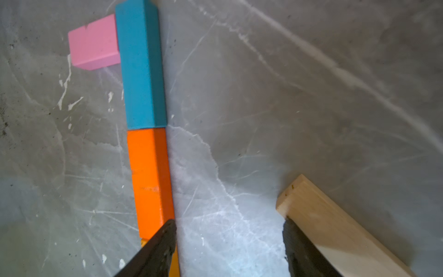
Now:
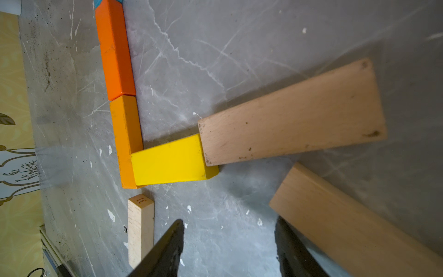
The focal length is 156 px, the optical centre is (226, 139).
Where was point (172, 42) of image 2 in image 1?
[240, 212]
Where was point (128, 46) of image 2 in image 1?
[171, 181]
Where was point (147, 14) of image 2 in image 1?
[205, 164]
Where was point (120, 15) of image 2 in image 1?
[165, 148]
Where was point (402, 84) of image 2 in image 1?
out of view
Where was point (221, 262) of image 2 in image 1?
out of view
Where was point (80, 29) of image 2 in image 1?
[81, 109]
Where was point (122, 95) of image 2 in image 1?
hidden
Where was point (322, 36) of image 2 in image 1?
out of view
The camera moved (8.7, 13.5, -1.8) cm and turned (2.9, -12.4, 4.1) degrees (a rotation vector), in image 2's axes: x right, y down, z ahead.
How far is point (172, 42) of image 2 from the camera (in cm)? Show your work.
Same point in image 1: (240, 212)
Lens distortion: small, but non-square pixels can throw off triangulation
Estimated depth ≈ 13.2 cm
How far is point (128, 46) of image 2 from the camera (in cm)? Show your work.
Same point in image 1: (171, 181)
Lens distortion: small, but non-square pixels can throw off triangulation
Estimated depth ≈ 16.2 cm
